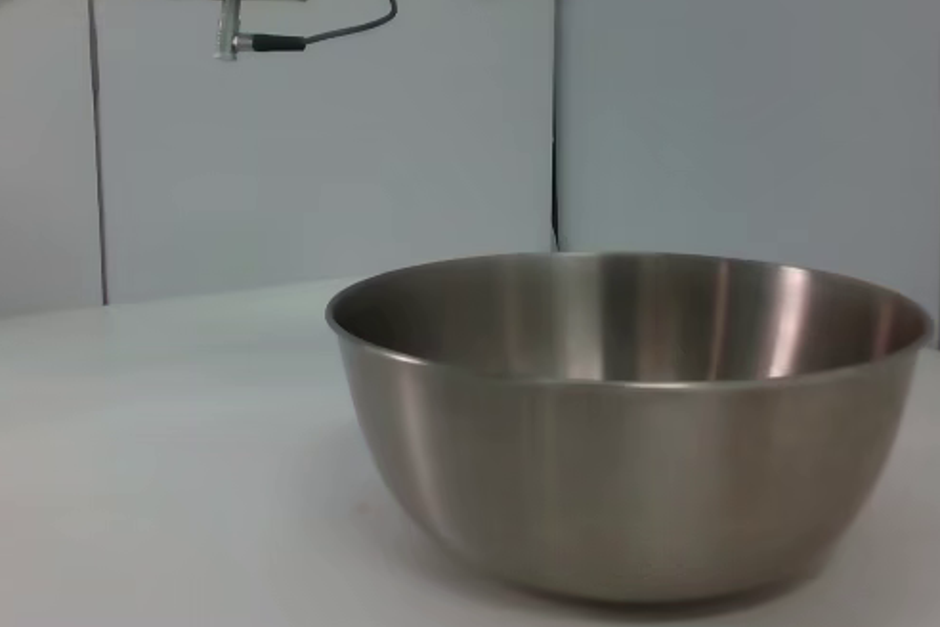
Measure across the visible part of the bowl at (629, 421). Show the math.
Real size ≈ 18.0 cm
Opposite edges: (363, 429), (897, 429)
Size in the image = 897 - 363 = 534 px
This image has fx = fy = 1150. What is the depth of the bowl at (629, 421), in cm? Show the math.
Distance from the camera = focal length · real size / size in the image = 1150 · 18.0 / 534 = 38.8 cm
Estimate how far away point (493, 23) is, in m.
1.000
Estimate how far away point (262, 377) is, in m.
0.686
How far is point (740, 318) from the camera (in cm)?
50.8
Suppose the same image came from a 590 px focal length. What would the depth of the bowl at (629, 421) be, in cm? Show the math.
Distance from the camera = focal length · real size / size in the image = 590 · 18.0 / 534 = 19.9 cm
